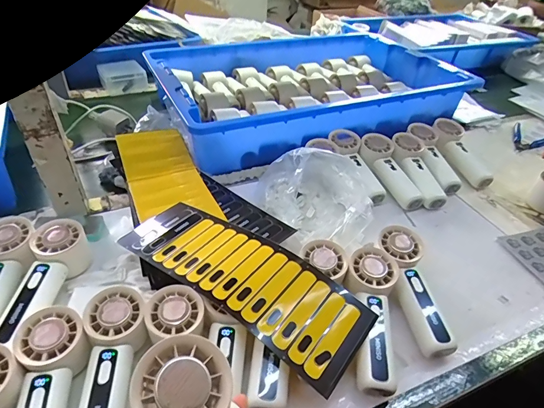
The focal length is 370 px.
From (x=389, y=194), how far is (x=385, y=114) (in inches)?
9.02

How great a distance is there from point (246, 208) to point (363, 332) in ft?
0.786

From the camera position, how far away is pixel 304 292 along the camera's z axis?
0.401 meters

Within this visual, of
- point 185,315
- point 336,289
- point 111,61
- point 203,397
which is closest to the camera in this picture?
point 203,397

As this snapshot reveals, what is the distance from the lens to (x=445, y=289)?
0.476 metres

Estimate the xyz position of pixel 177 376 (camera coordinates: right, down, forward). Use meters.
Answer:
(-0.055, 0.100, 0.215)

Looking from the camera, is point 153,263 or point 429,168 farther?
point 429,168

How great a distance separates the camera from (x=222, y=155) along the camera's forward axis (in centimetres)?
65.3

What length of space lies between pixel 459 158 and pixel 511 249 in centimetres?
21.5

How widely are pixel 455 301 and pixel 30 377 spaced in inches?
18.48

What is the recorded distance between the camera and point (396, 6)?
77.09 inches

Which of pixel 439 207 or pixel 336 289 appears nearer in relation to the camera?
pixel 336 289

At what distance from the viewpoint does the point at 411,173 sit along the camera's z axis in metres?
0.644

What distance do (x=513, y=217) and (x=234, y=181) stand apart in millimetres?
480

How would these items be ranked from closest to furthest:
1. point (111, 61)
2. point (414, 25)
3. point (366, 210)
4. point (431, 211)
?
1. point (366, 210)
2. point (431, 211)
3. point (111, 61)
4. point (414, 25)

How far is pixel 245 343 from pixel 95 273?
0.219m

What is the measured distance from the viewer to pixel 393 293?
44.2 centimetres

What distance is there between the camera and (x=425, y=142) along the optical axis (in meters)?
0.701

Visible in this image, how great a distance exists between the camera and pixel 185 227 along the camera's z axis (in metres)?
0.484

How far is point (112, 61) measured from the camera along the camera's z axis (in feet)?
3.349

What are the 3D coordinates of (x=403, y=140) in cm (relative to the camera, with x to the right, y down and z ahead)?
(24.3, -11.7, 68.4)

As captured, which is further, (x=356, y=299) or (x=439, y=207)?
(x=439, y=207)

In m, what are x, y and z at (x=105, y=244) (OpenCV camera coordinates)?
(-0.226, 0.056, 0.504)
